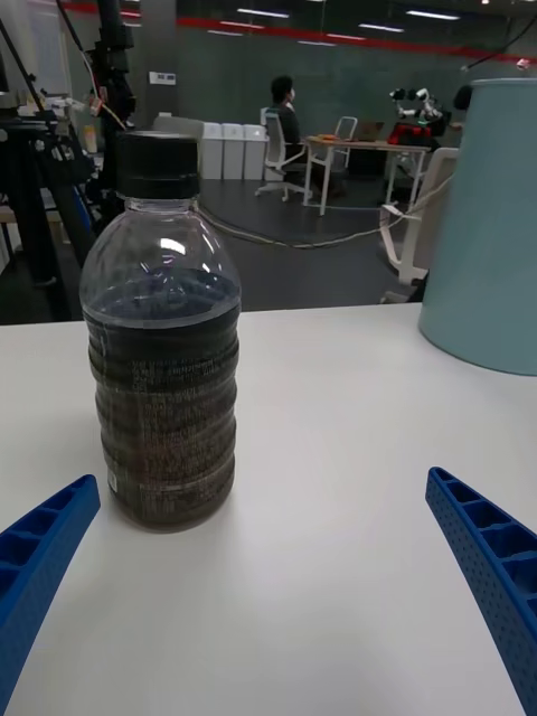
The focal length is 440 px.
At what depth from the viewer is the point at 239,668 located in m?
0.165

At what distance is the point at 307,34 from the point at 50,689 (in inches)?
294.48

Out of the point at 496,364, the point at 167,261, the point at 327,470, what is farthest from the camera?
the point at 496,364

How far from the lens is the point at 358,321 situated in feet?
1.529

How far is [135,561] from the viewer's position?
0.675ft

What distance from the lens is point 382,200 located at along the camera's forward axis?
5.601m

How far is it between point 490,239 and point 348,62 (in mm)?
7314

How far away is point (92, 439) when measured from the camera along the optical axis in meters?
0.283

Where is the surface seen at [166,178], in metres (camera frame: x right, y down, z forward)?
(-0.036, -0.065, 0.157)

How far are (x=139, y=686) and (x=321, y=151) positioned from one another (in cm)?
551.5

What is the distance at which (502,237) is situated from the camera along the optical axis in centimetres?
34.6

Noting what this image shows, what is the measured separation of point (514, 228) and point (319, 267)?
9.895 ft

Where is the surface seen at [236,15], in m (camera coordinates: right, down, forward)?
(-0.387, -4.563, 5.736)

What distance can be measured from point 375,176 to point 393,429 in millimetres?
6745

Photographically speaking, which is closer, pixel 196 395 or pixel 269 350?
pixel 196 395

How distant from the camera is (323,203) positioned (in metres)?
4.839

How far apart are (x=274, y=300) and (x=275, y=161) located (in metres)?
3.197

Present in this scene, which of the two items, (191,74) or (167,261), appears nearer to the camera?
(167,261)

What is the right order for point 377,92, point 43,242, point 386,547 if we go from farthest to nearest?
point 377,92 → point 43,242 → point 386,547

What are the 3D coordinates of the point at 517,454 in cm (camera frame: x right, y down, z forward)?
(16.8, 6.3, 29.0)

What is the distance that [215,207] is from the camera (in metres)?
4.947

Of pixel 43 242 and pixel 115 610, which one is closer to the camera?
pixel 115 610

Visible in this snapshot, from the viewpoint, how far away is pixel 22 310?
2244 millimetres
